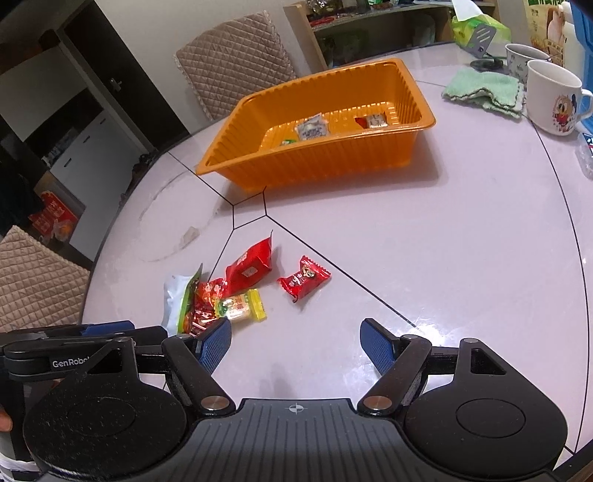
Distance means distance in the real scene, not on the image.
Straight-line distance, the point at (100, 154) to the point at (517, 296): 3023 mm.
Straight-line distance, the point at (261, 187) to the point at (481, 317): 296 mm.
Straight-line distance, the point at (216, 187) to the point at (208, 200): 26 mm.
The range from the camera to the point at (208, 200) is 399 mm.
Of the two, the point at (216, 187) and the point at (172, 359), the one nearest the camera is the point at (172, 359).
